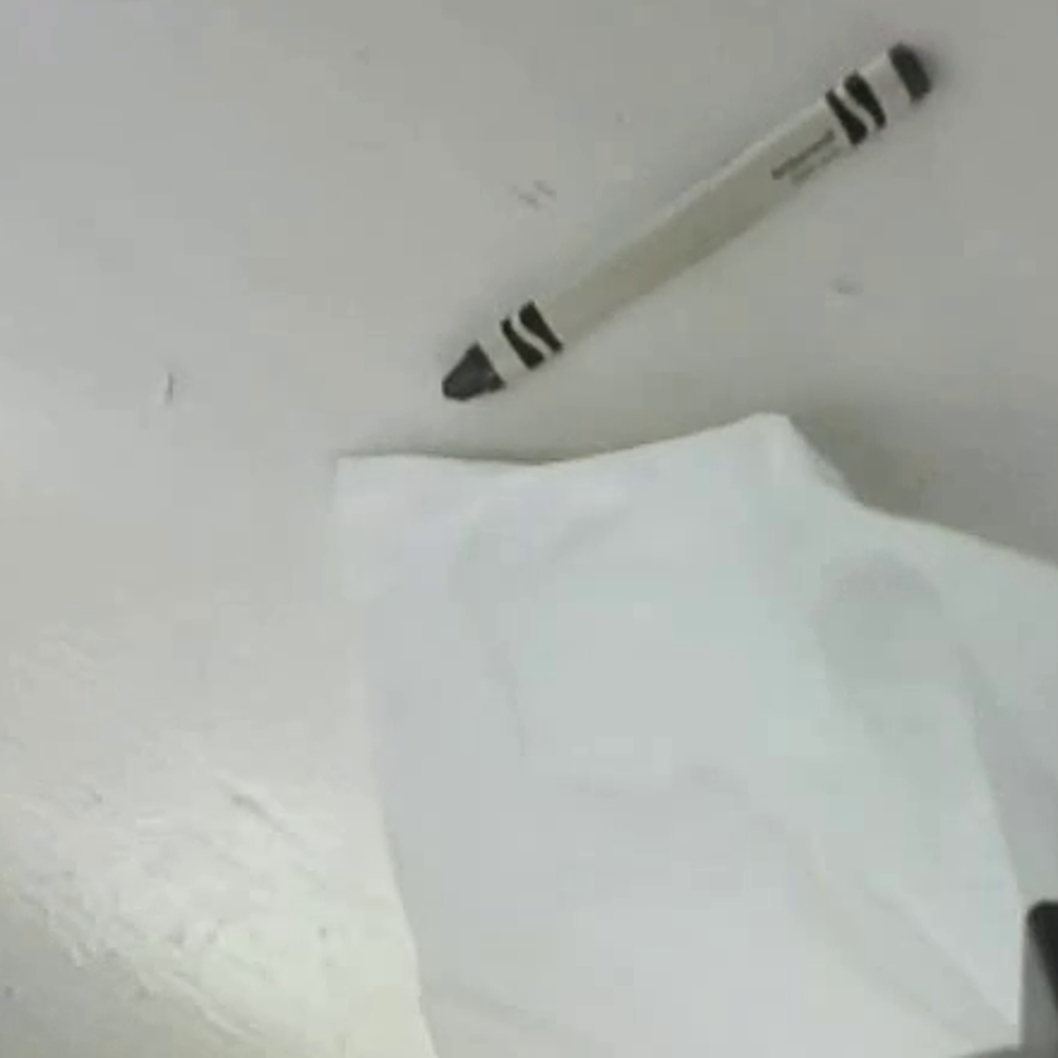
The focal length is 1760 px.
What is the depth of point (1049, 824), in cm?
28.3
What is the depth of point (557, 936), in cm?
29.6
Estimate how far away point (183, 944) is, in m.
0.302
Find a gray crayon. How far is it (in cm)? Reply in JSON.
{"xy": [689, 221], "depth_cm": 27.7}
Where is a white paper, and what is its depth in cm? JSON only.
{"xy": [689, 800], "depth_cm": 29.0}
